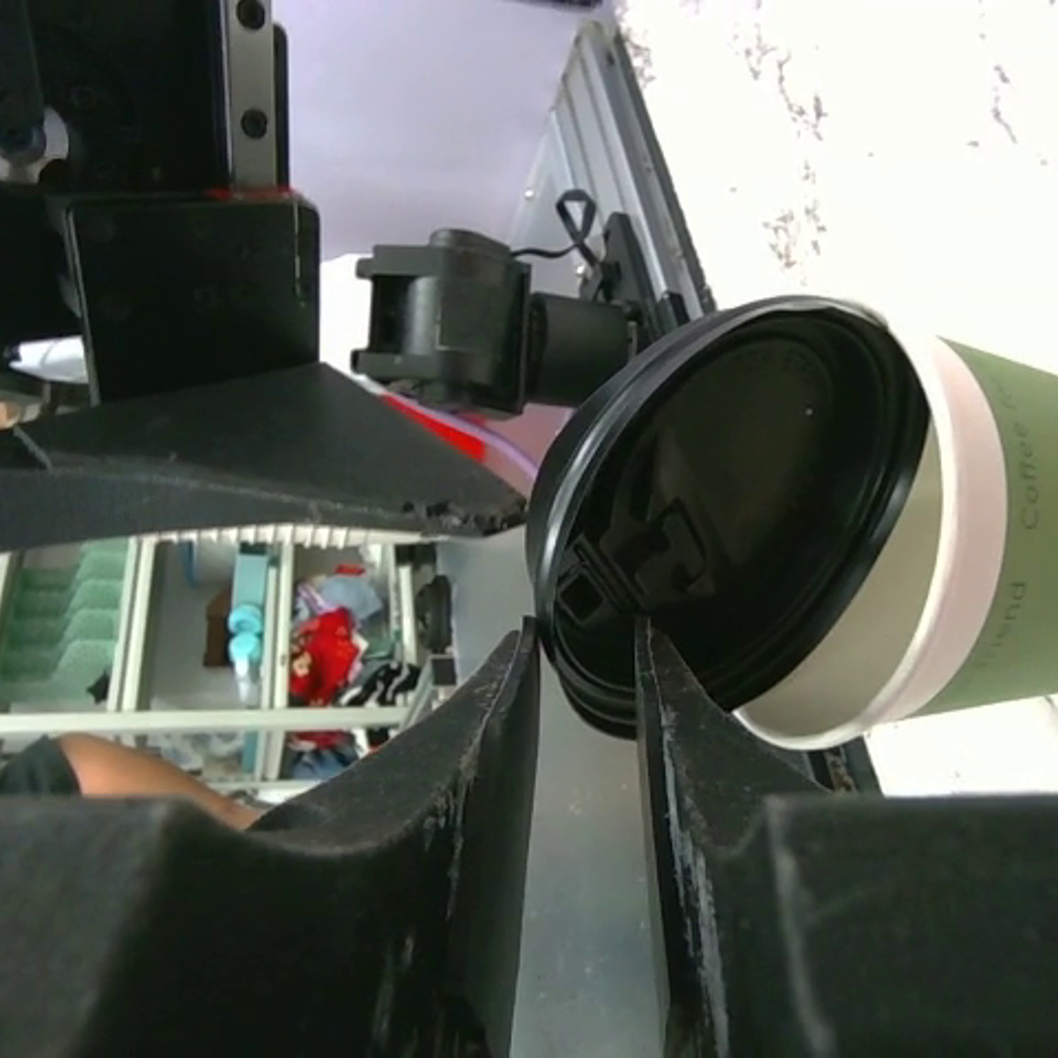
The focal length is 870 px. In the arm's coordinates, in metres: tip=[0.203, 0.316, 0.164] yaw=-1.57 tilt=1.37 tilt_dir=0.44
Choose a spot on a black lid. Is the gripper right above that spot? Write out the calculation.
Black lid: at (717, 497)
Where the gripper would land: (797, 654)
Offset right in the image: about 0.003 m
Offset up in the image: about 0.029 m
Image right, in the arm's axes = (cos(yaw), sin(yaw)) = (cos(-1.57), sin(-1.57)) = (0.001, -1.000)
Image up, in the arm's axes = (-sin(yaw), cos(yaw)) = (1.000, 0.001)
Move = offset right * image right + offset up * image up = 0.003 * (0.001, -1.000) + 0.029 * (1.000, 0.001) = (0.029, -0.003) m
Target = tip + move = (0.203, 0.316) + (0.029, -0.003) = (0.232, 0.313) m
Length of the move = sqrt(0.029^2 + (-0.003)^2) = 0.029 m
Lined up (within 0.02 m)? 0.029 >= 0.02, so no
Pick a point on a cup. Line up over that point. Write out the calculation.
Cup: at (873, 523)
Where the gripper would land: (797, 654)
Offset right in the image: about 0.012 m
Offset up in the image: about 0.024 m
Image right, in the arm's axes = (cos(yaw), sin(yaw)) = (cos(-1.57), sin(-1.57)) = (0.001, -1.000)
Image up, in the arm's axes = (-sin(yaw), cos(yaw)) = (1.000, 0.001)
Move = offset right * image right + offset up * image up = 0.012 * (0.001, -1.000) + 0.024 * (1.000, 0.001) = (0.024, -0.012) m
Target = tip + move = (0.203, 0.316) + (0.024, -0.012) = (0.227, 0.304) m
Length of the move = sqrt(0.024^2 + (-0.012)^2) = 0.027 m
Lined up already (within 0.02 m)? 0.027 >= 0.02, so no
